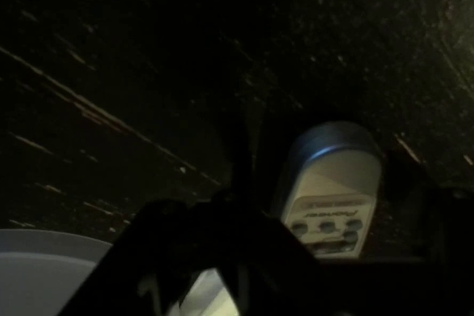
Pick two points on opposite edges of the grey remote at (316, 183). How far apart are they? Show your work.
Physical span ~ 4.1 cm
Edge pixels: (281, 172), (377, 202)
Apparent span = sqrt((377 - 281)**2 + (202 - 172)**2) = 101 px
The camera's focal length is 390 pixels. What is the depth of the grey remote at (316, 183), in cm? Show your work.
Distance from the camera = focal length * physical span / apparent span = 390 * 4.1 / 101 = 15.8 cm
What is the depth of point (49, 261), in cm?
16.9
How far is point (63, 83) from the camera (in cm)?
13.3
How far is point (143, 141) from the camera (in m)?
0.153
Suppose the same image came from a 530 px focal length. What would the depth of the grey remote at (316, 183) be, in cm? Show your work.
Distance from the camera = focal length * physical span / apparent span = 530 * 4.1 / 101 = 21.5 cm
